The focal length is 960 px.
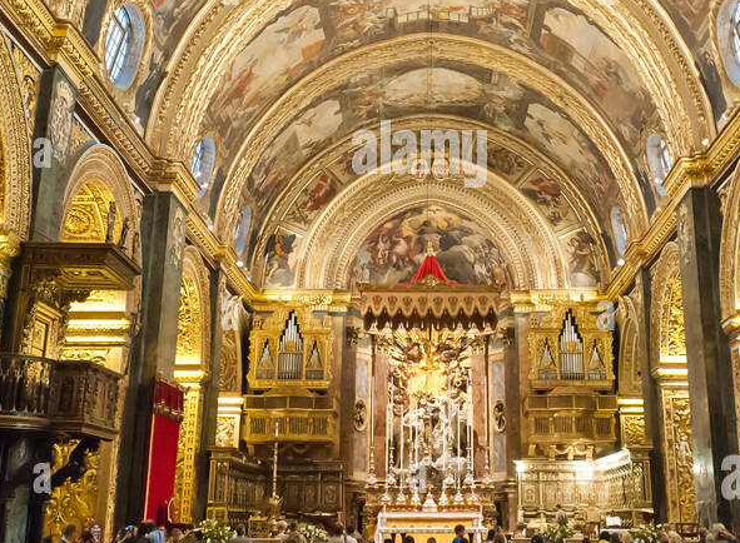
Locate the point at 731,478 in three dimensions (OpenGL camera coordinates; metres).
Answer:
(6.04, -3.44, -15.96)

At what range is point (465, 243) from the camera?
1234 inches

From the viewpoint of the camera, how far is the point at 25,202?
12710 millimetres

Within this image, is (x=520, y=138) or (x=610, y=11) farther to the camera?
(x=520, y=138)

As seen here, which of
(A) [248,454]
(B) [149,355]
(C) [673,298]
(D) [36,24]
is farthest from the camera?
(A) [248,454]

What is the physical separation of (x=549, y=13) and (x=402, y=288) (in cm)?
1023

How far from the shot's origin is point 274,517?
23074 millimetres

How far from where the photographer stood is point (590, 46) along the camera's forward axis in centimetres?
2103

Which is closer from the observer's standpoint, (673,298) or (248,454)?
(673,298)

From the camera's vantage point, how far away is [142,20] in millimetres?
16757

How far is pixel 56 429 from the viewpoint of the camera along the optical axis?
11623 millimetres

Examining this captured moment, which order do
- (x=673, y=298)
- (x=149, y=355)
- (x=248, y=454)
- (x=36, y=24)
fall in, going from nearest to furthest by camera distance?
(x=36, y=24), (x=149, y=355), (x=673, y=298), (x=248, y=454)

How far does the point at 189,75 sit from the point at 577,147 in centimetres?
1143

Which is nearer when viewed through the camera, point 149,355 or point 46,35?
point 46,35

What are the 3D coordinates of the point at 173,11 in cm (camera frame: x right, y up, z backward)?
(-359, 478, -1756)

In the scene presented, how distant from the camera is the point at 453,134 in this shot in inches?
1131

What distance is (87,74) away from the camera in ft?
48.2

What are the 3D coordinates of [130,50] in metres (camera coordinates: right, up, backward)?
(-4.14, 3.86, -16.74)

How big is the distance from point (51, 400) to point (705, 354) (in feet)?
36.1

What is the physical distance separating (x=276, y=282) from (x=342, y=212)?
2.92 metres

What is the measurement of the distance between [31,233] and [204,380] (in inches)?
378

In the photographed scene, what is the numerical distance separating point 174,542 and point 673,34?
1231cm

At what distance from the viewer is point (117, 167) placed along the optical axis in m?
16.4
